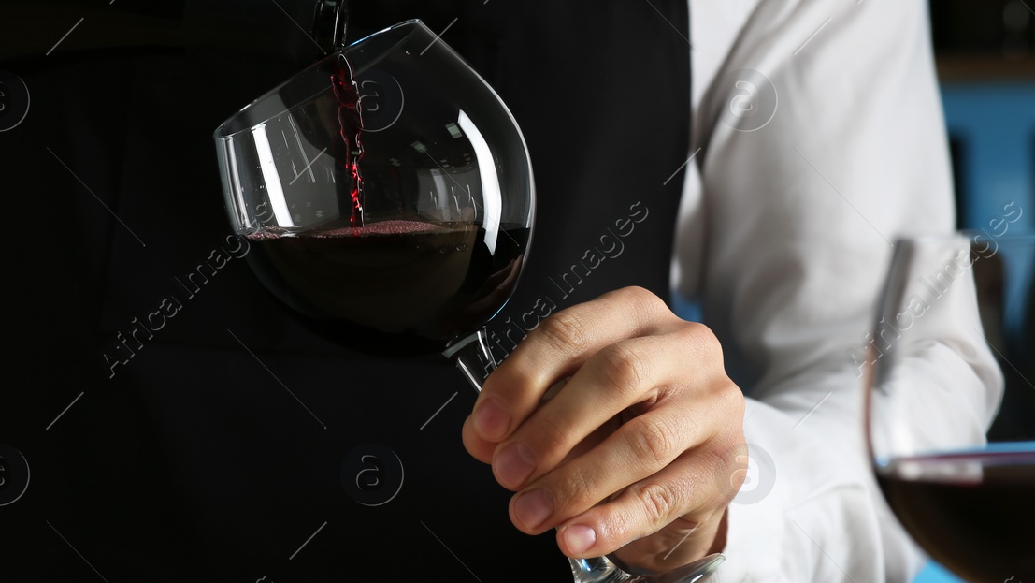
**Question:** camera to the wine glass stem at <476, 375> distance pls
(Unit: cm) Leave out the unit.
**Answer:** 65.1

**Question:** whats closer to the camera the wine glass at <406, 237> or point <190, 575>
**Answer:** wine glass at <406, 237>

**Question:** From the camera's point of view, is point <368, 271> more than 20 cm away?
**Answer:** yes

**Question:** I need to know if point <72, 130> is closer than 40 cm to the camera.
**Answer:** no

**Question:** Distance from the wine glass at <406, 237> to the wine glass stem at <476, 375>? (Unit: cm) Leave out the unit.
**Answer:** 7.6

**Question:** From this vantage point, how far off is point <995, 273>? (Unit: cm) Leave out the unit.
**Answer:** 46.4

